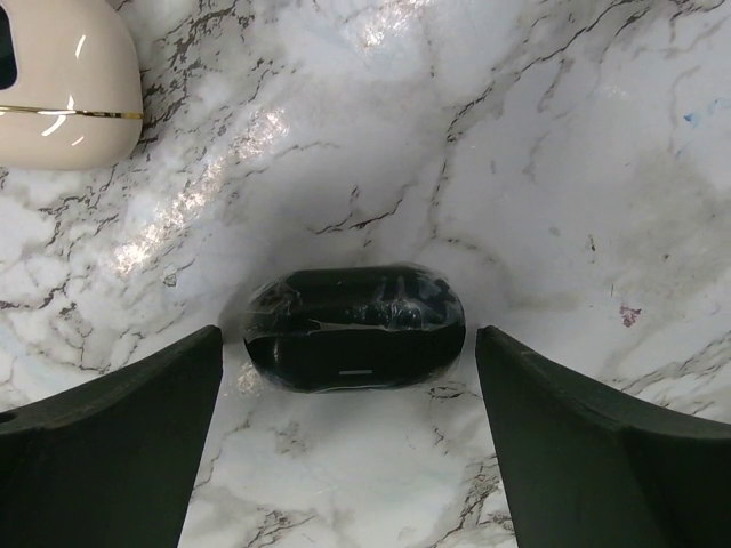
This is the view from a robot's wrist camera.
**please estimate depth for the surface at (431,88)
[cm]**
Roughly 12.7 centimetres.

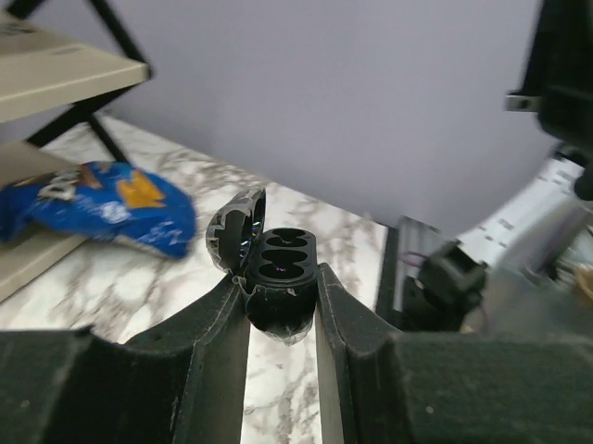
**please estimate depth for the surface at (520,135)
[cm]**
Roughly 66.8 centimetres.

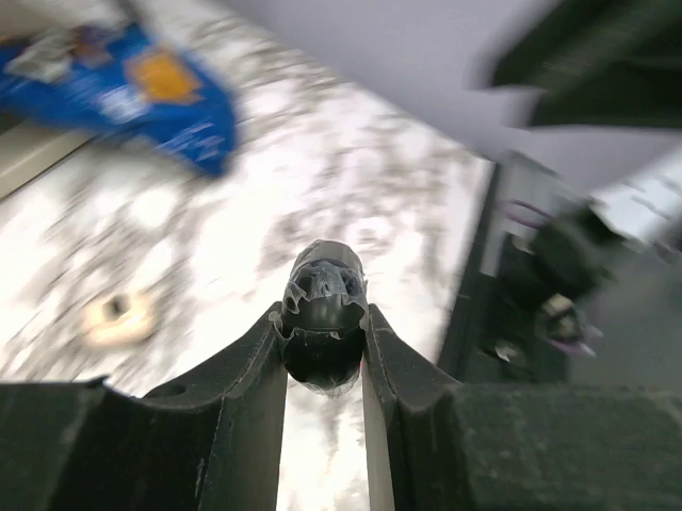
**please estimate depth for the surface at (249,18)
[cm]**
Roughly 70.7 centimetres.

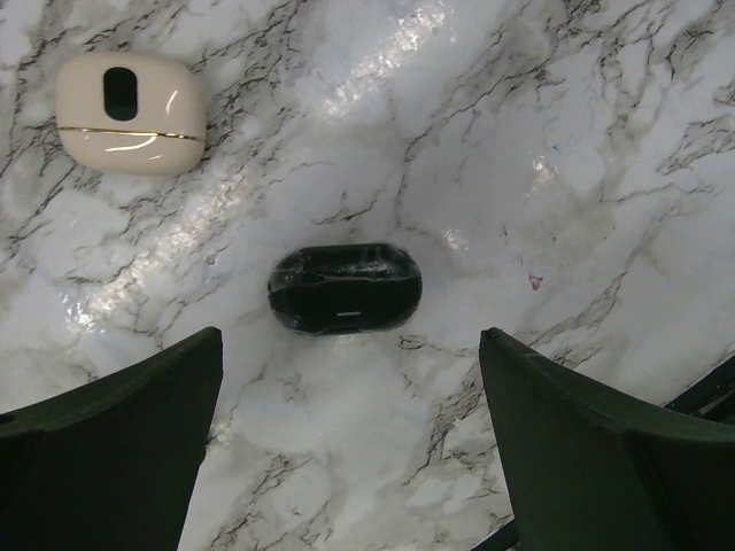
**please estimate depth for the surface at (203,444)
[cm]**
Roughly 13.2 centimetres.

